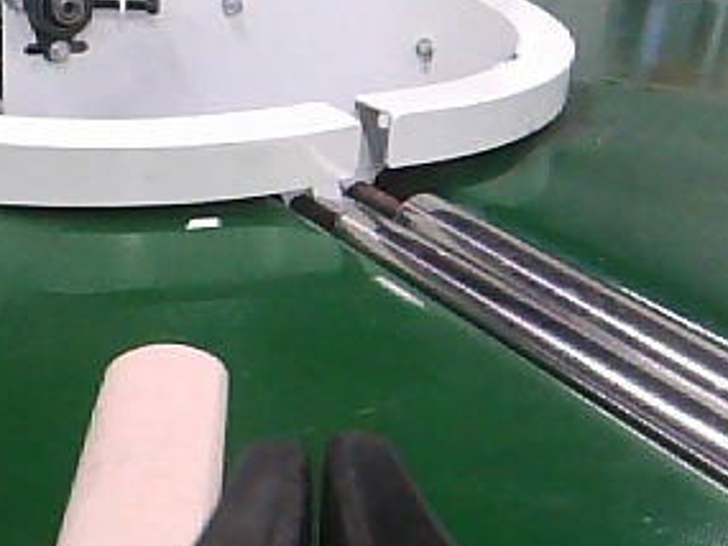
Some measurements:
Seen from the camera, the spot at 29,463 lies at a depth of 0.425 metres.
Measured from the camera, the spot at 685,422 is 0.498 metres away.
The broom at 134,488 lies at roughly 0.323 metres from the camera.
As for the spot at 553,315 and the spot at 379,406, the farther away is the spot at 553,315.
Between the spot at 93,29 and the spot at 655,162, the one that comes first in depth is the spot at 655,162.
